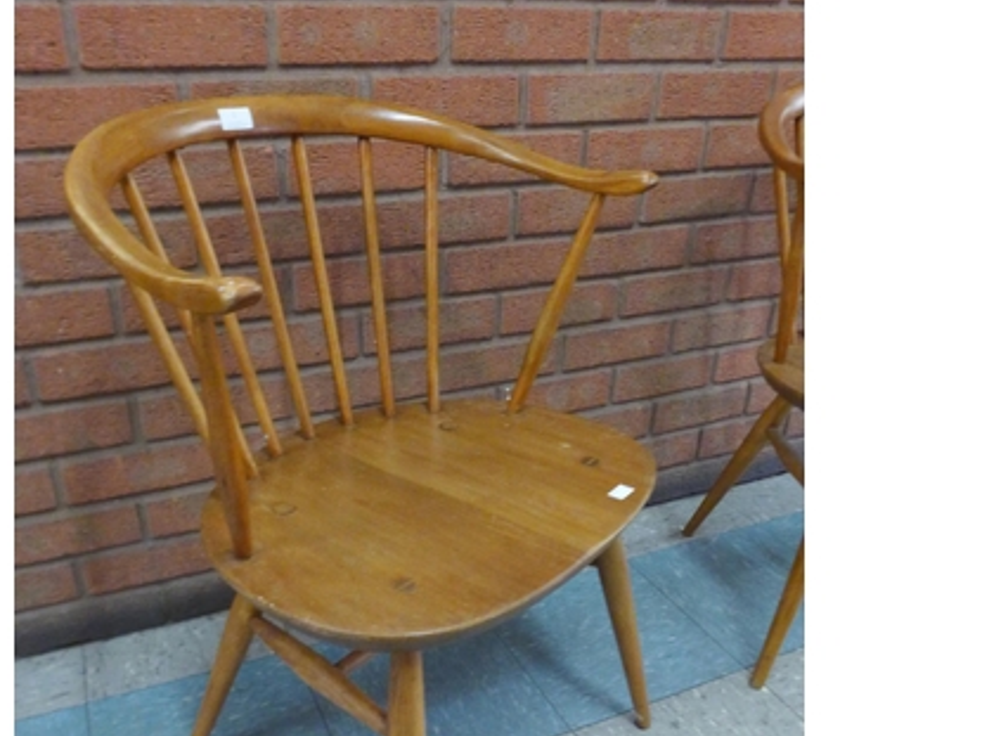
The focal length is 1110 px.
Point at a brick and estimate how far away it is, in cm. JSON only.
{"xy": [169, 36], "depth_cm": 122.2}
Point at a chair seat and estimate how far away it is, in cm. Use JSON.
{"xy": [431, 519], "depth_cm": 110.1}
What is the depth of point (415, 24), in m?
1.316
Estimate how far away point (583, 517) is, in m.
1.098
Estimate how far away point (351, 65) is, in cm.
130.9
